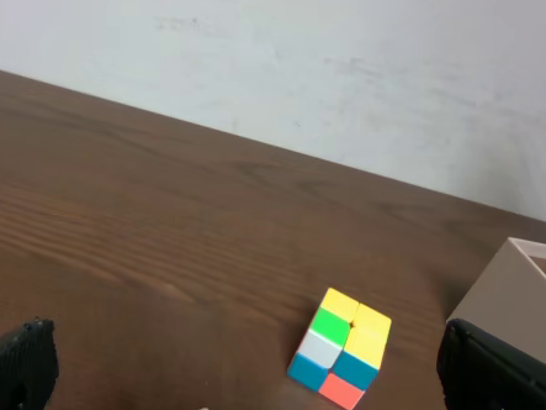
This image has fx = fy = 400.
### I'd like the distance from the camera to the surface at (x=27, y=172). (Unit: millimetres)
398

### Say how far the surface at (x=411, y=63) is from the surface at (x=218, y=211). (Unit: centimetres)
33.4

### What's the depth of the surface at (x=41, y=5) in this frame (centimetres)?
54.3

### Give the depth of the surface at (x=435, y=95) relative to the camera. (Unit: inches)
22.4

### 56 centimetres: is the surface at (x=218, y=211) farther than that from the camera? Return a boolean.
False

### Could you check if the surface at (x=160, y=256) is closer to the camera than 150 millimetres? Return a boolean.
False

